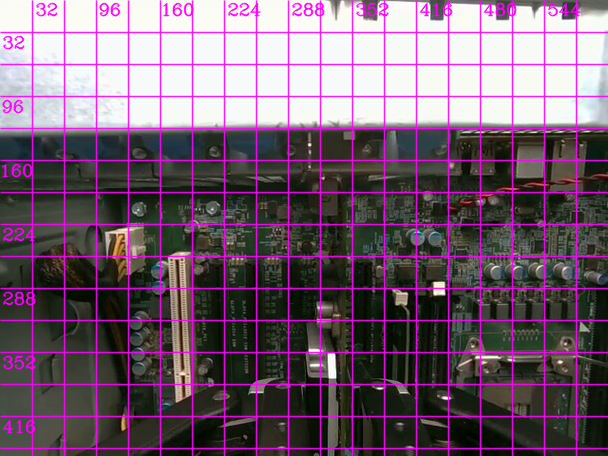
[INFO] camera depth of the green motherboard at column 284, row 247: 213 mm
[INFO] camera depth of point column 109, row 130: 61 mm
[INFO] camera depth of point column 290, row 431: 83 mm
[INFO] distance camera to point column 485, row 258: 215 mm
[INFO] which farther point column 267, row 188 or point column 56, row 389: point column 267, row 188
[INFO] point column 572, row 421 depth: 226 mm
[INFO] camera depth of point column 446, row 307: 215 mm
